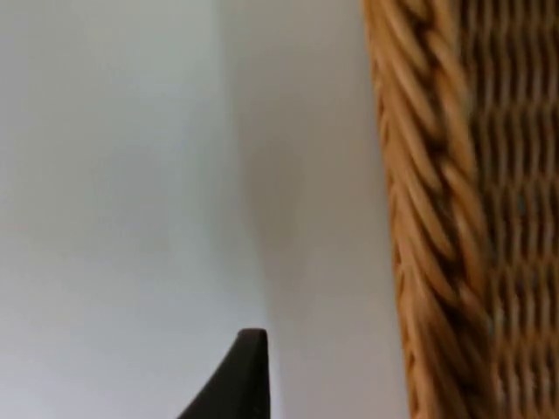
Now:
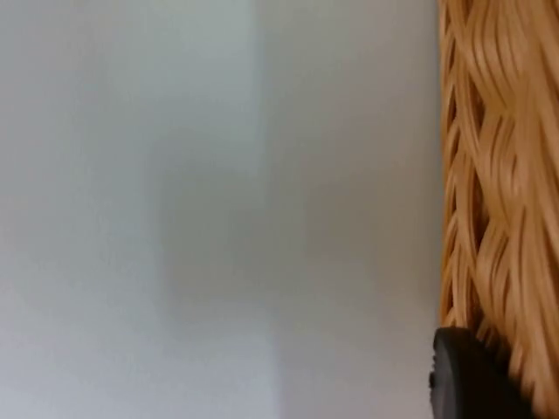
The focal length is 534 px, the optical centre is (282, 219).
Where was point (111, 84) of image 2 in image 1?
[110, 82]
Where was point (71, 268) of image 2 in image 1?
[77, 230]
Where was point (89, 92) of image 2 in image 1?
[93, 88]
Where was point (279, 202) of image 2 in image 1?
[247, 179]
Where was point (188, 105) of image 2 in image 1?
[171, 99]
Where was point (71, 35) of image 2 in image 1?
[79, 44]
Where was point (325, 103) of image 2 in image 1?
[283, 99]
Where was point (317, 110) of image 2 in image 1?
[277, 105]
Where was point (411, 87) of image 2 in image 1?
[354, 87]
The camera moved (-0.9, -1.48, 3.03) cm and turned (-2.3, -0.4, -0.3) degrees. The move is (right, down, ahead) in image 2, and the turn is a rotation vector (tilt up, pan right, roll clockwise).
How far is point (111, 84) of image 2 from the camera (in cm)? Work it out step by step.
Match in image 1: (110, 82)
Lens distortion: small
Corrected for the turn = (110, 82) rotated by (2.3, 0.4, 0.3) degrees = (113, 58)
Parallax in y = 58 − 84 = -26 px
Pixels from centre = 58 − 219 = -161 px
Depth = (focal length × move down − pixels from centre × move ahead) ÷ parallax = (534 × (-1.48) − (-161) × 3.03) ÷ (-26) = (-790.32 − (-487.83)) ÷ (-26) = -302.49 ÷ (-26) = 11.6 cm
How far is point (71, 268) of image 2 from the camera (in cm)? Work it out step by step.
Match in image 1: (77, 230)
Lens distortion: small
Corrected for the turn = (77, 230) rotated by (2.3, 0.4, 0.3) degrees = (81, 207)
Parallax in y = 207 − 268 = -61 px
Pixels from centre = 207 − 219 = -12 px
Depth = (focal length × move down − pixels from centre × move ahead) ÷ parallax = (534 × (-1.48) − (-12) × 3.03) ÷ (-61) = (-790.32 − (-36.36)) ÷ (-61) = -753.96 ÷ (-61) = 12.4 cm
